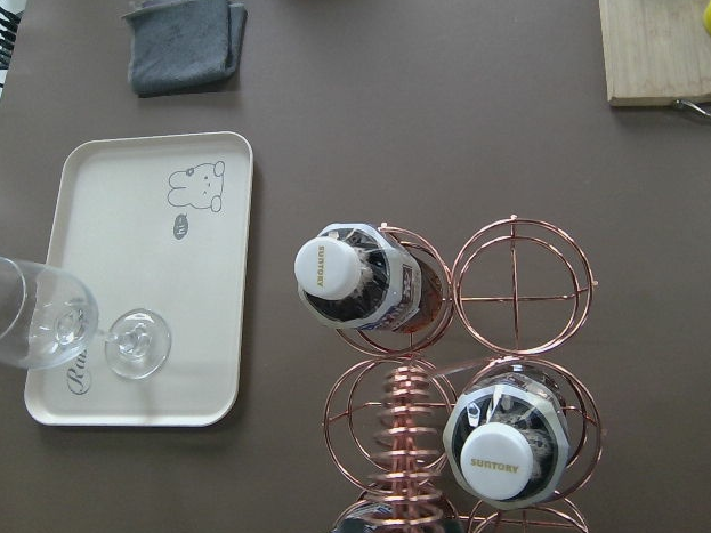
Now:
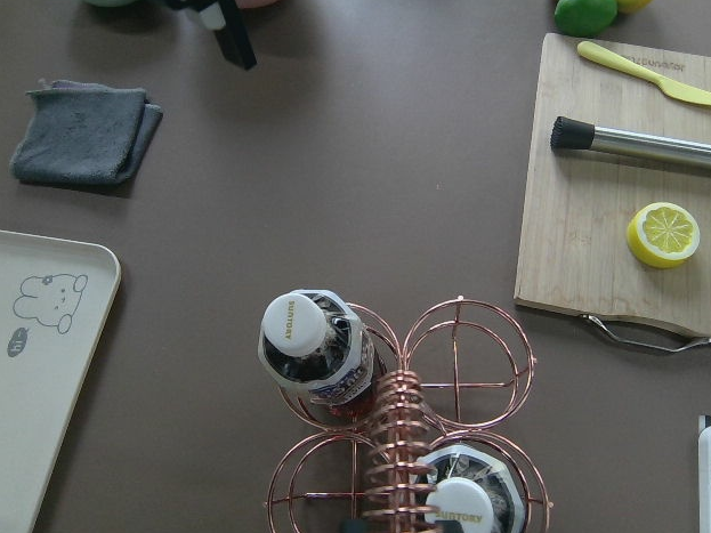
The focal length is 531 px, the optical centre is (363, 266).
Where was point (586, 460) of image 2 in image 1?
[699, 222]
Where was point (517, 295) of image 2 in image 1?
[612, 95]
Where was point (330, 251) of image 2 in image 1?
[430, 96]
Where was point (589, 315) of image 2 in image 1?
[681, 100]
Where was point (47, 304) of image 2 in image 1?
[196, 191]
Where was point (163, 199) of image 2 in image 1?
[269, 83]
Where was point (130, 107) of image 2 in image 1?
[218, 9]
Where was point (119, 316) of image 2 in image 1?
[260, 188]
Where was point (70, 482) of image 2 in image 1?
[259, 322]
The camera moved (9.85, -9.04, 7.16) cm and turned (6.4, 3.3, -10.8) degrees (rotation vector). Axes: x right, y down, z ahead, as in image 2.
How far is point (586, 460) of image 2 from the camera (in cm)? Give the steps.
Same point in image 1: (699, 222)
Lens distortion: small
With the camera's turn undone = (699, 222) rotated by (-6.4, -3.3, 10.8) degrees = (656, 341)
Shift in y = 341 - 460 = -119 px
Pixels from centre = 341 - 266 = 75 px
Depth = (focal length * move down - pixels from centre * move ahead) / shift = (531 * (-9.04) - 75 * 7.16) / (-119) = (-4800.24 - 537) / (-119) = -5337.24 / (-119) = 44.9 cm
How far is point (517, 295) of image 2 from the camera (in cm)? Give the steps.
Same point in image 1: (612, 95)
Lens distortion: small
With the camera's turn undone = (612, 95) rotated by (-6.4, -3.3, 10.8) degrees = (591, 205)
Shift in y = 205 - 295 = -90 px
Pixels from centre = 205 - 266 = -61 px
Depth = (focal length * move down - pixels from centre * move ahead) / shift = (531 * (-9.04) - (-61) * 7.16) / (-90) = (-4800.24 - (-436.76)) / (-90) = -4363.48 / (-90) = 48.5 cm
